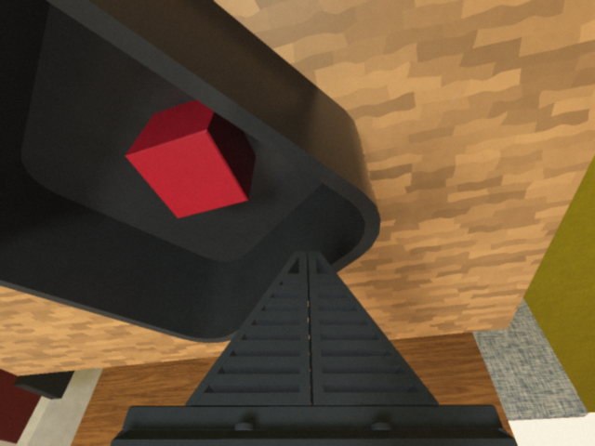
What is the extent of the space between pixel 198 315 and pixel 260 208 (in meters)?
0.101

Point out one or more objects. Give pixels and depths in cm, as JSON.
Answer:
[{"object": "block", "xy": [194, 159], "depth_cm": 16.2}, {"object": "bin", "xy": [108, 211], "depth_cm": 25.4}]

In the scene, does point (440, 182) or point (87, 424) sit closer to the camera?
point (440, 182)

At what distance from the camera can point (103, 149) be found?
0.213m

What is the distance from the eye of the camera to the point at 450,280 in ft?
1.068

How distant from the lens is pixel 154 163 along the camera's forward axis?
0.164m

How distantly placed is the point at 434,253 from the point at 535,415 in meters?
1.693

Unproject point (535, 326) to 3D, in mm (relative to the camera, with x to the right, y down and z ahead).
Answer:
(1263, 549, 1673)

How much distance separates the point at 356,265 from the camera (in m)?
0.308

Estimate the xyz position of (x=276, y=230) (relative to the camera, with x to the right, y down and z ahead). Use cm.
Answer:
(-1.7, 0.7, 26.0)

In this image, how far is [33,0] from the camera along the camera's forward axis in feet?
0.463

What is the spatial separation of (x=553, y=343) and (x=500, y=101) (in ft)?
9.195

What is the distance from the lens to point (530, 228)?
0.270 metres

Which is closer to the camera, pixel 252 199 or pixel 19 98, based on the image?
pixel 19 98

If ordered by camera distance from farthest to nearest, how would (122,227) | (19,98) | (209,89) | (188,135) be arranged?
(122,227) → (19,98) → (188,135) → (209,89)

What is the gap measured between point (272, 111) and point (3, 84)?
0.137m

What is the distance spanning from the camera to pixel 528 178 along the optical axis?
23.3cm

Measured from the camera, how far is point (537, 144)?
212 millimetres
